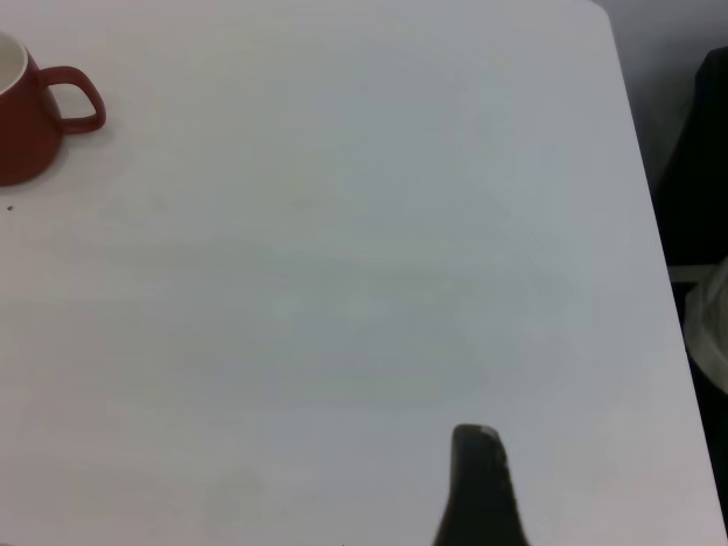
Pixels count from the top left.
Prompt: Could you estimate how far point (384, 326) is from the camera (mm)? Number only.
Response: 511

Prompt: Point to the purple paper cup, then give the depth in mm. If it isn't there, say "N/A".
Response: N/A

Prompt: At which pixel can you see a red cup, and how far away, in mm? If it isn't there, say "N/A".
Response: (25, 134), 512 mm

